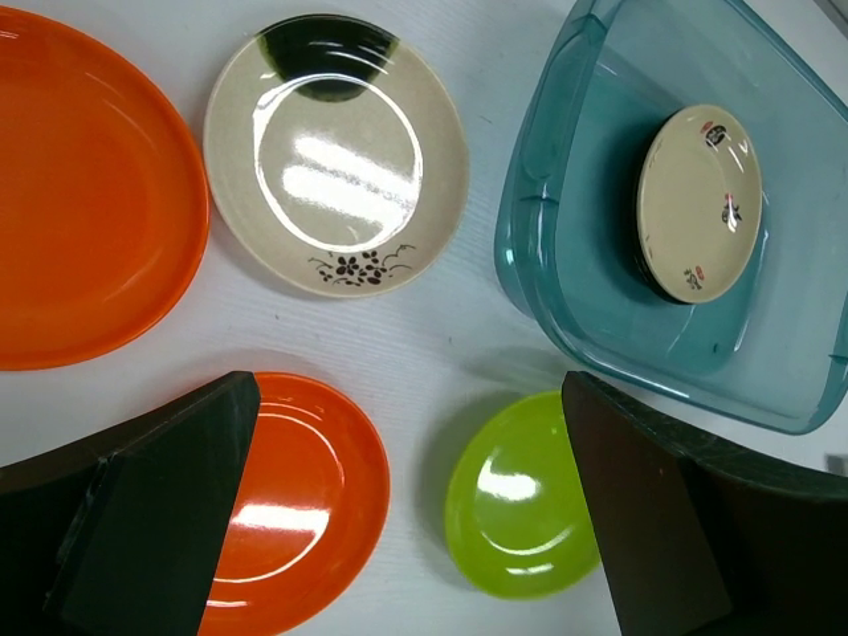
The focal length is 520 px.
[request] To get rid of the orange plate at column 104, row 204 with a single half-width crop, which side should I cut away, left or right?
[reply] Left.
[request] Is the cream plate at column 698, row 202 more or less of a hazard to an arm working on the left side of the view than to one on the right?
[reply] Less.
